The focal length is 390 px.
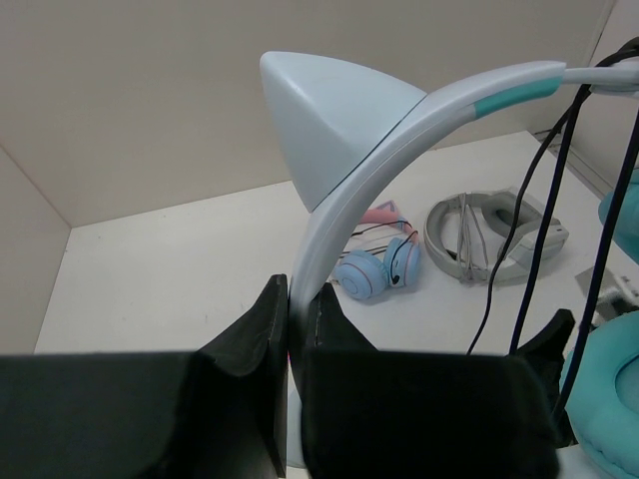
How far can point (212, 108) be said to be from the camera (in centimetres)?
73.3

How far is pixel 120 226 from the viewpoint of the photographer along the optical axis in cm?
85.4

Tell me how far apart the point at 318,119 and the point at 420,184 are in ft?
2.561

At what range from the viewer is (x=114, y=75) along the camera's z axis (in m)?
0.653

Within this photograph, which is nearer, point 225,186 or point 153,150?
point 153,150

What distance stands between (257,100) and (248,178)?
0.185 m

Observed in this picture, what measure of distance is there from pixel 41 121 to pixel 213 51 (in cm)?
32.9

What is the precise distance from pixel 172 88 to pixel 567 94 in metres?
0.860

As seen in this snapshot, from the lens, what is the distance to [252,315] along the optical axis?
0.102 meters

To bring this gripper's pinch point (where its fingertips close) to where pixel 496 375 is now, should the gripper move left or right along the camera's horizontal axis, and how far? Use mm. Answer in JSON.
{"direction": "right", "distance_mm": 21}

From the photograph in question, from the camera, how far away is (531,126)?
3.075 ft

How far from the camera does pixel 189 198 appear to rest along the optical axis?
2.865ft

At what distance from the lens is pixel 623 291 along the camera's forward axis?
11.44 inches

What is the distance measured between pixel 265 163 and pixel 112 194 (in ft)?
1.080

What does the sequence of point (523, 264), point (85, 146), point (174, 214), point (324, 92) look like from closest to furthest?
1. point (324, 92)
2. point (523, 264)
3. point (85, 146)
4. point (174, 214)

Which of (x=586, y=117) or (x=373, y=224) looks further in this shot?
(x=586, y=117)

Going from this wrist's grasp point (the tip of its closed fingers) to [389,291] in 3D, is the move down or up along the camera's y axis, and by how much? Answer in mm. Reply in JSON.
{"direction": "down", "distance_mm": 67}

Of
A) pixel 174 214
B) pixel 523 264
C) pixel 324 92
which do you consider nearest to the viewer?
pixel 324 92

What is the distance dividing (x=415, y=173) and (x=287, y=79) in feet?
2.635

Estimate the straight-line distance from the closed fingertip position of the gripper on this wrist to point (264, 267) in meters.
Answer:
0.599

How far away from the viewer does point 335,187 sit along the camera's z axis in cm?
11.4

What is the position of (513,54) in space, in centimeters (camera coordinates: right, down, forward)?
(39.2, -38.1, 78.3)

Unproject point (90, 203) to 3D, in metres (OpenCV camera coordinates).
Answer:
(-0.487, -0.085, 0.827)

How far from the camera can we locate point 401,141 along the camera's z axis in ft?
0.341

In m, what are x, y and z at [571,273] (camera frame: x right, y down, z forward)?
(0.430, 0.053, 0.663)

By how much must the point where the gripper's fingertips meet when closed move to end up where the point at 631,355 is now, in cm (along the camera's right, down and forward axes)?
(13.6, 3.0, 1.2)

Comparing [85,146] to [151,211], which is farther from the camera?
[151,211]
